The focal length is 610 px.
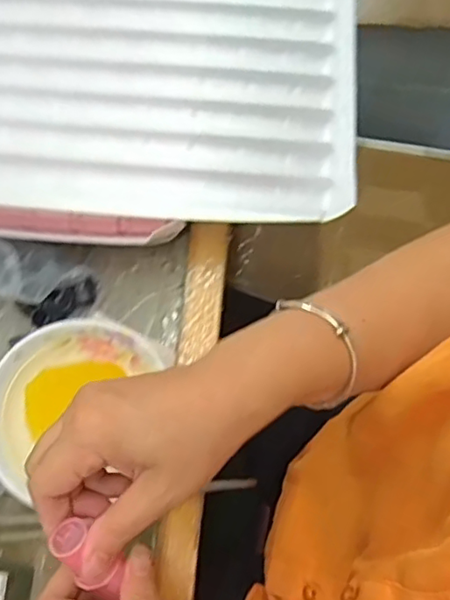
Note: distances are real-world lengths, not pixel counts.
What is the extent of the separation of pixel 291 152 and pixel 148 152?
0.340 feet

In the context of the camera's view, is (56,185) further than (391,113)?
No

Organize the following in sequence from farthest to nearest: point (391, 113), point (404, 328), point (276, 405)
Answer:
point (391, 113) → point (404, 328) → point (276, 405)

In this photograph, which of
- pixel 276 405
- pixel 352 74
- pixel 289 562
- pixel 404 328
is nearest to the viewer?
pixel 276 405

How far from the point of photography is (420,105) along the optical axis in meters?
1.010

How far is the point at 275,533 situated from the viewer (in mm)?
445

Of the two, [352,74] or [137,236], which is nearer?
[137,236]

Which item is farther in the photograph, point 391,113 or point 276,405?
point 391,113

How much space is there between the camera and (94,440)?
26.8 cm

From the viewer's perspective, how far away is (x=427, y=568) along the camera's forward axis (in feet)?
0.839

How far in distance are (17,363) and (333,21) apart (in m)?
0.354

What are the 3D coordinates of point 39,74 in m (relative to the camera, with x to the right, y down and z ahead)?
(-0.140, -0.166, 0.475)

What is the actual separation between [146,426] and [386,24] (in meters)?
0.764

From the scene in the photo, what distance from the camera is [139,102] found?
470 millimetres

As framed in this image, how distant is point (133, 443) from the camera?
0.271 metres

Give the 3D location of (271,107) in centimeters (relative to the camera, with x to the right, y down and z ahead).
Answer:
(3.3, -13.9, 47.6)

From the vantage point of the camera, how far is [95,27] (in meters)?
0.494

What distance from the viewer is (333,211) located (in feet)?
1.441

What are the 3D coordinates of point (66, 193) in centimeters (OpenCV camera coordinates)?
(-11.2, -7.2, 43.4)

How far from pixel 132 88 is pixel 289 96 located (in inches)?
4.61

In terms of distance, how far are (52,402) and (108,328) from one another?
6.6cm

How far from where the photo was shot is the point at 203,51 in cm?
49.0

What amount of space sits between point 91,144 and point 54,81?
6.2 cm
